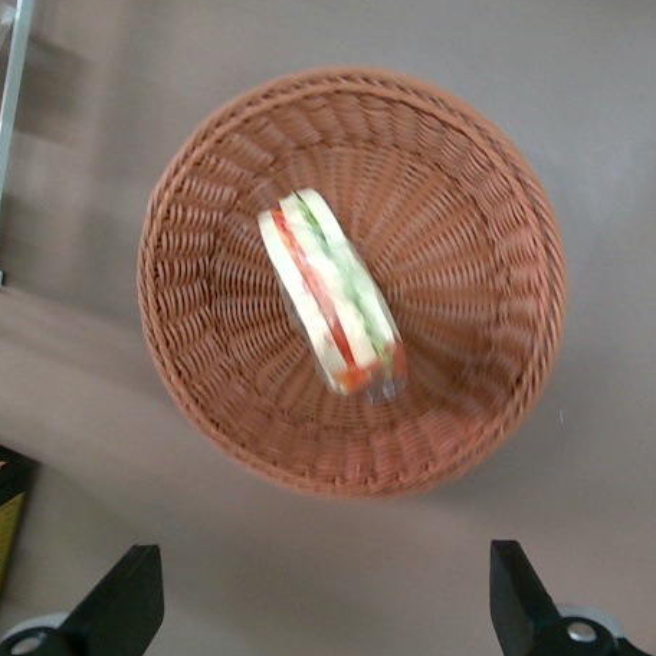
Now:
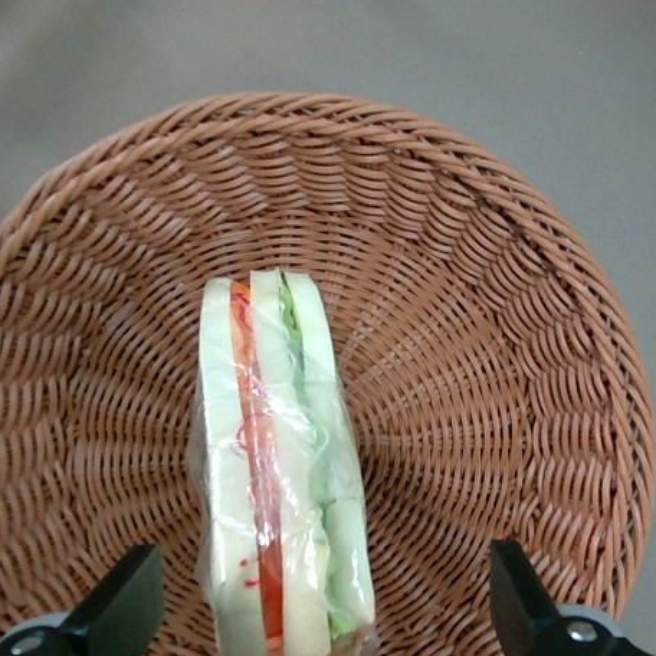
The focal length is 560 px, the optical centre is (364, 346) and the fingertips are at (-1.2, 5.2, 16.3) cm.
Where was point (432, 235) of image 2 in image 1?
[424, 147]
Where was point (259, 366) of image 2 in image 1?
[301, 248]
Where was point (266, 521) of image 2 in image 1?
[330, 315]
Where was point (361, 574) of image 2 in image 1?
[383, 324]
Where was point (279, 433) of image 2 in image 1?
[322, 277]
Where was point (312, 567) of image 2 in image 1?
[357, 328]
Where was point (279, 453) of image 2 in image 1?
[325, 285]
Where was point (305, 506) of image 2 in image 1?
[345, 303]
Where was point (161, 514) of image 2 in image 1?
[272, 337]
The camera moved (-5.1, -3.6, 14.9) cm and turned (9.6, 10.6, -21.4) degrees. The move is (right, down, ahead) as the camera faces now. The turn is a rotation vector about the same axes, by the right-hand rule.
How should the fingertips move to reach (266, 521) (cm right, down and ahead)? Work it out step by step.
In image 1: (330, 315)
Lens distortion: small
Without the rotation = (330, 315) rotated by (-9.6, -10.6, 21.4) degrees = (222, 377)
Disparity in y = 377 - 521 = -144 px
Pixels from centre = 377 - 346 = 31 px
Depth = (focal length * move down - pixels from centre * move ahead) / disparity = (560 * (-3.6) - 31 * 14.9) / (-144) = (-2016 - 461.9) / (-144) = -2477.9 / (-144) = 17.2 cm
Right of the camera = (x - centre x) * depth / focal length = (266 - 364) * 17.2 / 560 = -3.0 cm
Down from the camera = (y - centre y) * depth / focal length = (521 - 346) * 17.2 / 560 = 5.4 cm
Offset = (right, down, depth) - fingertips = (-3.0, 5.4, 17.2) - (-1.2, 5.2, 16.3) = (-1.8, 0.2, 0.9) cm
Between the fingers? maybe
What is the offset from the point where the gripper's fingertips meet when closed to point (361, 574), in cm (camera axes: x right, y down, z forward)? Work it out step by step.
In image 1: (383, 324)
Lens distortion: small
Without the rotation = (383, 324) rotated by (-9.6, -10.6, 21.4) degrees = (270, 406)
Disparity in y = 406 - 574 = -168 px
Pixels from centre = 406 - 346 = 60 px
Depth = (focal length * move down - pixels from centre * move ahead) / disparity = (560 * (-3.6) - 60 * 14.9) / (-168) = (-2016 - 894) / (-168) = -2910 / (-168) = 17.3 cm
Right of the camera = (x - centre x) * depth / focal length = (361 - 364) * 17.3 / 560 = -0.1 cm
Down from the camera = (y - centre y) * depth / focal length = (574 - 346) * 17.3 / 560 = 7.0 cm
Offset = (right, down, depth) - fingertips = (-0.1, 7.0, 17.3) - (-1.2, 5.2, 16.3) = (1.1, 1.8, 1.0) cm
Between the fingers? no
